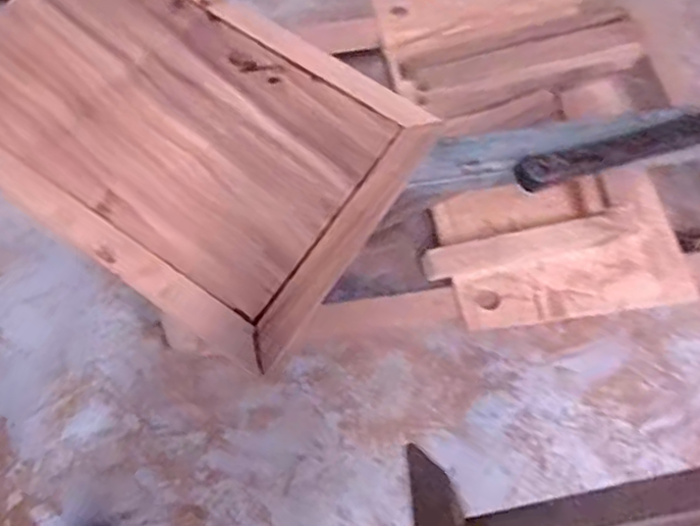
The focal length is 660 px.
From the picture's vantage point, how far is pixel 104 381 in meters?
1.28

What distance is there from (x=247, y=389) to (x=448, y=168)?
0.74 meters

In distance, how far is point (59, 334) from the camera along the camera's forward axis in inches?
50.89

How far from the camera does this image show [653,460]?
1.39 metres

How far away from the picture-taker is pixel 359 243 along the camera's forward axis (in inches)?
26.88

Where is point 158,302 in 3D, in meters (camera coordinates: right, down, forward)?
(-0.187, 0.038, 0.616)

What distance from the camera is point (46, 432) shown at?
1.21 meters

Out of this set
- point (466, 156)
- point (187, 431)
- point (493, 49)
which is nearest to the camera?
point (466, 156)

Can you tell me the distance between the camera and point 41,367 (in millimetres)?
1258

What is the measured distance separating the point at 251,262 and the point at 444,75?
0.91 meters

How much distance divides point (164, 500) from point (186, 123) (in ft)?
2.69

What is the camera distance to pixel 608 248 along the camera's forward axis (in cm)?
136.7

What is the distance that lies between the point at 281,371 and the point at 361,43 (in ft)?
2.37

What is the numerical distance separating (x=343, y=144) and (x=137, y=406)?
814mm

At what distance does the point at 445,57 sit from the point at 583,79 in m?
0.28

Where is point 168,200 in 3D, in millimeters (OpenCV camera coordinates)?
(-187, -64, 652)

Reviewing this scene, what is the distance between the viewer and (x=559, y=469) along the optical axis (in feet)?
4.42

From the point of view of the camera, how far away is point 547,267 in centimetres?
130.6

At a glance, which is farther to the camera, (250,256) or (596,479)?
(596,479)

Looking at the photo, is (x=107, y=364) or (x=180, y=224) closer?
(x=180, y=224)

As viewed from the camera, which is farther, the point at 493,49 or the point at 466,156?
the point at 493,49

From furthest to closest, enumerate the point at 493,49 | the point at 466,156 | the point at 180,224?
the point at 493,49
the point at 466,156
the point at 180,224

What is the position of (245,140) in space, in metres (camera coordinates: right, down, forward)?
(-0.114, -0.131, 0.692)
